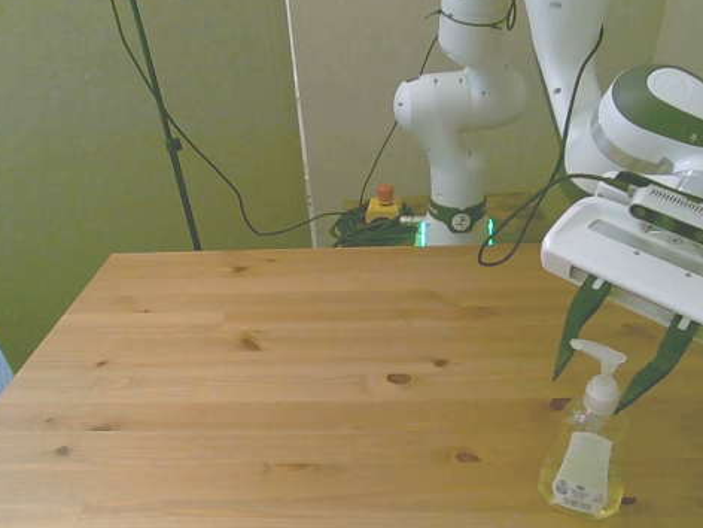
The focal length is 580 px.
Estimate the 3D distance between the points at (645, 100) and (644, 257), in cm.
14.3
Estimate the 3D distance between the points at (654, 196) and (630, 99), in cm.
9.3
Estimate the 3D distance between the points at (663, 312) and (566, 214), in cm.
12.1
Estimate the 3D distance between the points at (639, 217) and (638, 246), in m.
0.027
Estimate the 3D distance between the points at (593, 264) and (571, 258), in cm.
2.0
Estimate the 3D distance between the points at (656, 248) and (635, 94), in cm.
14.2
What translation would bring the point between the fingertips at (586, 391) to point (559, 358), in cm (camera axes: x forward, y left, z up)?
0.8, 1.9, 2.6
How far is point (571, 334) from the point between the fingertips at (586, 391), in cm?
4.8
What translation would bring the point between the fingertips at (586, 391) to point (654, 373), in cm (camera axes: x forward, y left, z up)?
-1.4, -4.9, 1.6
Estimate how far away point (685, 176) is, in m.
0.519
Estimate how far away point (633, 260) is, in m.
0.508
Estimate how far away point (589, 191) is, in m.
0.624
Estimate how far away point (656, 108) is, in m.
0.521
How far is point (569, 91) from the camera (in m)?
0.678
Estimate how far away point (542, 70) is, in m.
0.696
